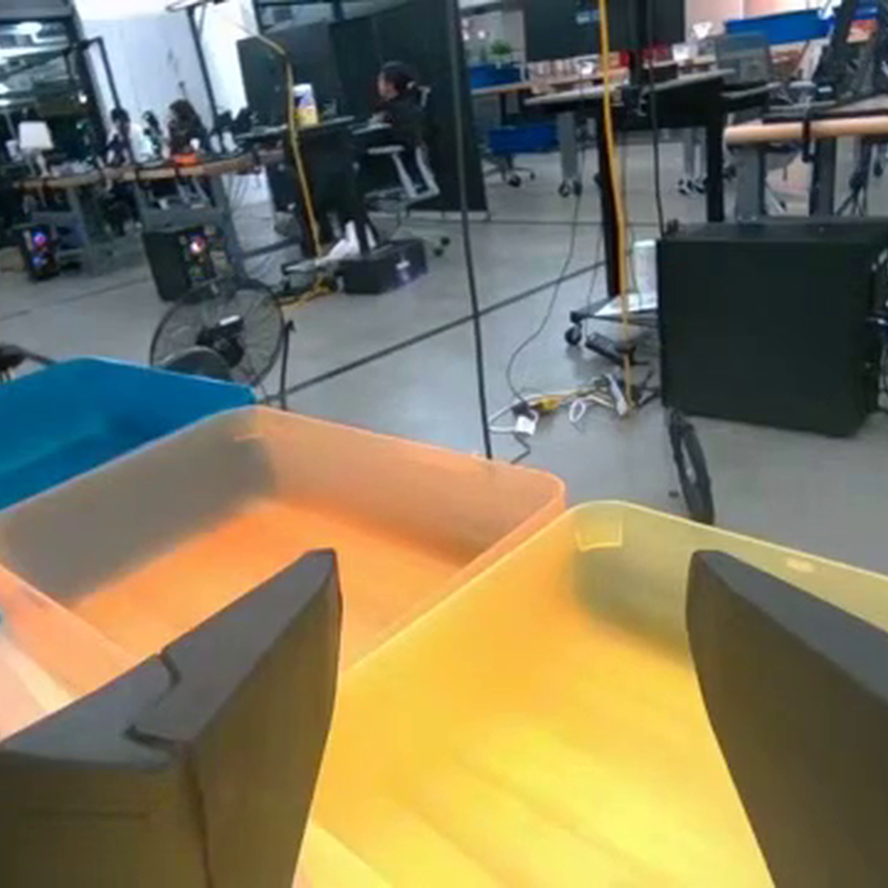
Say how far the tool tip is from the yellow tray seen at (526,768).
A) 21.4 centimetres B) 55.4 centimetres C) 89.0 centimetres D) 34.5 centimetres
A)
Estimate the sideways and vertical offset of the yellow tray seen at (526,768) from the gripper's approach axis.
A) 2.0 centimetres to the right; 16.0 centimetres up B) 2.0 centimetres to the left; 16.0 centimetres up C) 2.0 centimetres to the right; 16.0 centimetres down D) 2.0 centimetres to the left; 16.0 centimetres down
C)
